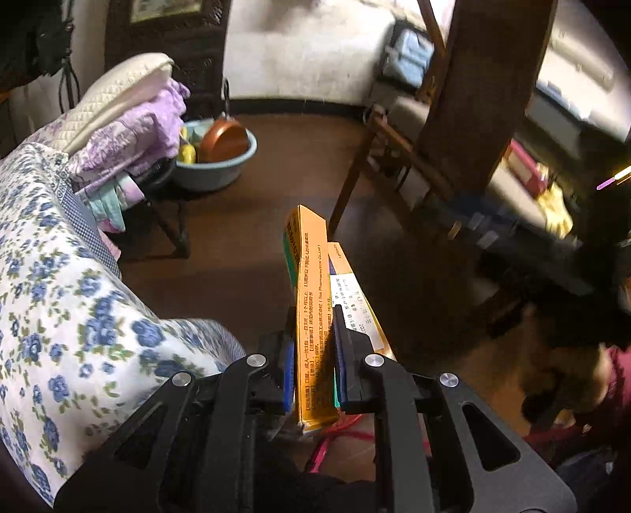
Tell me how far into the scene the spot at pixel [495, 190] sits, measured from the camera. Use centimetres. Answer: Around 32 centimeters.
Tell me how far into the scene the orange medicine box near [312, 316] sits, measured from the camera. Use centimetres. Answer: Around 10 centimeters.
Tell me how far into the scene the spot at pixel [307, 271] sits, measured from the camera. Use centimetres. Answer: Around 11 centimeters.
Tell me how far into the scene the spot at pixel [349, 375] sits, measured from the camera. Use centimetres. Answer: Around 7 centimeters.
Tell me how far into the scene the spot at pixel [316, 450] sits, measured from the camera. Use centimetres. Answer: Around 41 centimeters.
Tell me how far into the scene the spot at pixel [324, 186] sits, measured from the camera. Use centimetres. Answer: Around 101 centimeters.
